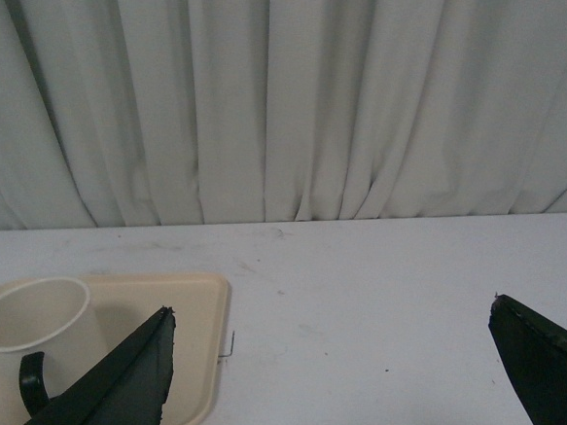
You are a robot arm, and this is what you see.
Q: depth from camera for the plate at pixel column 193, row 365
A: 39.5 cm
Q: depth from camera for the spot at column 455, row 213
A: 64.8 cm
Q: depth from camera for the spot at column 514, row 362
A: 8.9 cm
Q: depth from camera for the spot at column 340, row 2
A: 46.8 cm
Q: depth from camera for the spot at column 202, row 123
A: 51.7 cm
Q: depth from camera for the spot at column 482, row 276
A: 51.9 cm
